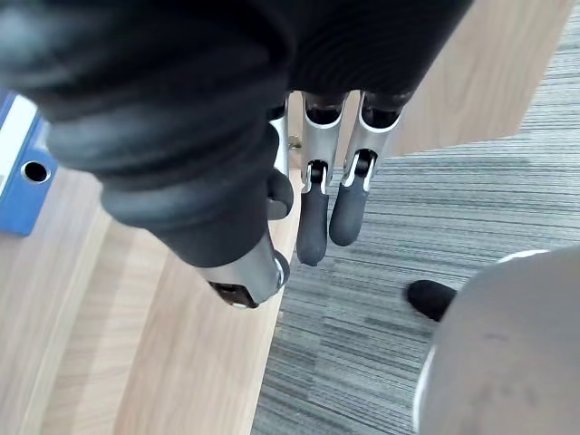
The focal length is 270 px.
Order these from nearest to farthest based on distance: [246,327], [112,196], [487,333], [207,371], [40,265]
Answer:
[112,196], [487,333], [40,265], [207,371], [246,327]

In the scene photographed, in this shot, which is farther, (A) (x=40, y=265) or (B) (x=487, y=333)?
(A) (x=40, y=265)

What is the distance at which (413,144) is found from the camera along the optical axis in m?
0.581

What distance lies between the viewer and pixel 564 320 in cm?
13.8

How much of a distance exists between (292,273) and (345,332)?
0.185 meters

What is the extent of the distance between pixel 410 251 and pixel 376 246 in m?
0.071

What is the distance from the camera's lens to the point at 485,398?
0.496ft

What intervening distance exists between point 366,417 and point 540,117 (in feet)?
2.241

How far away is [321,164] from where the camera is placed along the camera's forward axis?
5.66 inches

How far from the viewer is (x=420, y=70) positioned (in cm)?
8.4

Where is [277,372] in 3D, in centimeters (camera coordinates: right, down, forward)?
(-1.0, 33.0, 62.5)

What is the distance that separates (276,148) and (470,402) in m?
0.187

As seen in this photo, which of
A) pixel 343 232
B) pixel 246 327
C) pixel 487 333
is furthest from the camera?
pixel 246 327

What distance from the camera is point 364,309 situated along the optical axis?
581mm

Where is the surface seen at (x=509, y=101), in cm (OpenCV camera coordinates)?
(37.2, -20.7, 43.9)

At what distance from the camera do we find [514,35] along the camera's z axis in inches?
13.14

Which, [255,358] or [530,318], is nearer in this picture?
[530,318]

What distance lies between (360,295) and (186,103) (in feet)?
1.978

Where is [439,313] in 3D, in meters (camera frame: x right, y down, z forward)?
(0.287, 0.155, 0.495)

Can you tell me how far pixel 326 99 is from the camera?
0.388 ft

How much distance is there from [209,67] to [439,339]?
0.223 metres

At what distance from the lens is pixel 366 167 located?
0.135 meters
